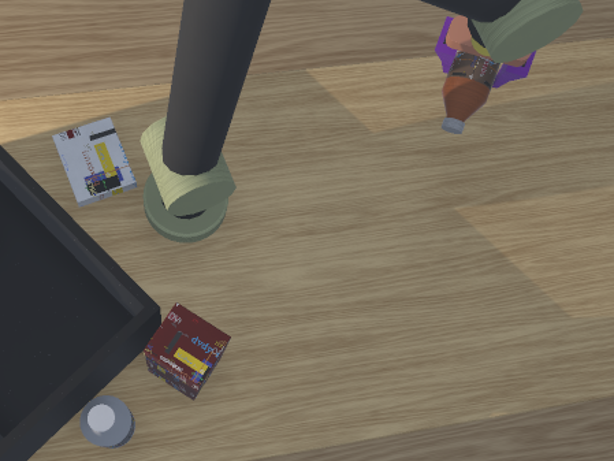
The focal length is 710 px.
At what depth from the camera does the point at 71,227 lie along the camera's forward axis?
0.83 m

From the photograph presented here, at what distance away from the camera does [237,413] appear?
96.4cm

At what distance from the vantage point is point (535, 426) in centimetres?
175.6

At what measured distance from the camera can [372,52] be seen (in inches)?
78.84

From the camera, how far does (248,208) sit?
1.06m

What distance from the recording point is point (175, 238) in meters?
1.01

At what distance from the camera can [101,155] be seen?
102.2 centimetres

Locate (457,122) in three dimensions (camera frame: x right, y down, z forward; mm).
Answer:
(206, -148, 1021)

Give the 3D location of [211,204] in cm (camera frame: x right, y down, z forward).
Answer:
(-12.6, -3.4, 93.1)

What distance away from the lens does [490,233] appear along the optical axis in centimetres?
112.1

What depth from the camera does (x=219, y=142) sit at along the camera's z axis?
31.53 inches
